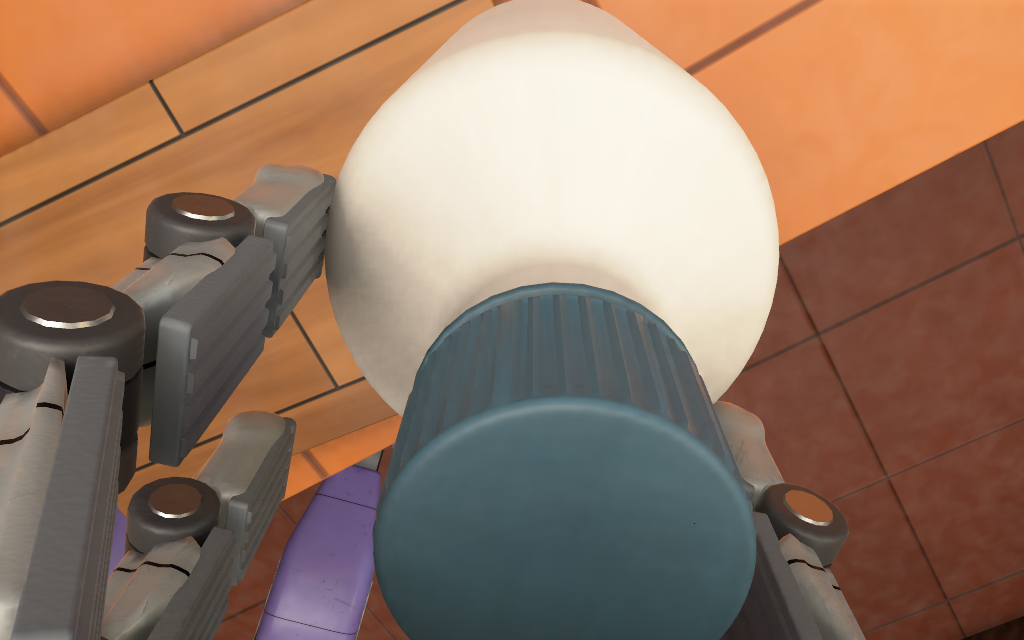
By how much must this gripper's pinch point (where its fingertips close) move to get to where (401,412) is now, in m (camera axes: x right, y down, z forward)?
(-0.018, -0.005, 0.002)

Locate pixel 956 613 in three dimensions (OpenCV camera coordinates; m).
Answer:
(0.946, 0.625, 1.725)

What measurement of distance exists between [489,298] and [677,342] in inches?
0.92

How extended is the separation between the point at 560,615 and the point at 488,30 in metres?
0.12

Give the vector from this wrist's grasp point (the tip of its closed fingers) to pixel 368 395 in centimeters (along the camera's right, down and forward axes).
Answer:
(-8.1, 2.2, 31.9)

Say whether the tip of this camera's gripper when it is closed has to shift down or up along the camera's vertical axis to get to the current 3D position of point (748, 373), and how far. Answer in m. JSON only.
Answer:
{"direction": "down", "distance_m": 0.076}

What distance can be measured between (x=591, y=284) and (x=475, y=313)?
18mm

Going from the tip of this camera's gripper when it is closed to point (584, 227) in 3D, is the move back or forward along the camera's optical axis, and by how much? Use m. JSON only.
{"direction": "back", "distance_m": 0.035}

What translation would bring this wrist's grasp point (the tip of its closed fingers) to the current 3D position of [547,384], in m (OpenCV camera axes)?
(0.006, -0.016, -0.077)

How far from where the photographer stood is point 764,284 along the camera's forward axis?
14.2cm

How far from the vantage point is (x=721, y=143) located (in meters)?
0.13

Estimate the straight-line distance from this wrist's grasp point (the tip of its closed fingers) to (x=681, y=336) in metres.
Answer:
0.04

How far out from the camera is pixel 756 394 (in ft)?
4.96

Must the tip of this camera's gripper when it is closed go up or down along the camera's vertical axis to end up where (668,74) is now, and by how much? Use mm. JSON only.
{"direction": "up", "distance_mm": 63}

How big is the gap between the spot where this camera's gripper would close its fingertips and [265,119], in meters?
0.31

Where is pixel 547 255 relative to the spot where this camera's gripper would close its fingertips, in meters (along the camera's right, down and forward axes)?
(0.008, -0.031, -0.039)

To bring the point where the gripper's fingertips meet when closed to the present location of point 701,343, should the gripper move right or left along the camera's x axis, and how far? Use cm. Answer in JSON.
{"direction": "right", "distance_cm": 3.4}

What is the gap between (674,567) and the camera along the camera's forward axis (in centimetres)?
7.9

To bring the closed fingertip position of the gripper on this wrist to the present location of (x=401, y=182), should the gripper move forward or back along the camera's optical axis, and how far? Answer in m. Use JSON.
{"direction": "back", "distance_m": 0.022}

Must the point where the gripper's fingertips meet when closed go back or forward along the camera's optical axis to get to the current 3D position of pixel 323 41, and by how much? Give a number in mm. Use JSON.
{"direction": "forward", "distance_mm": 238}
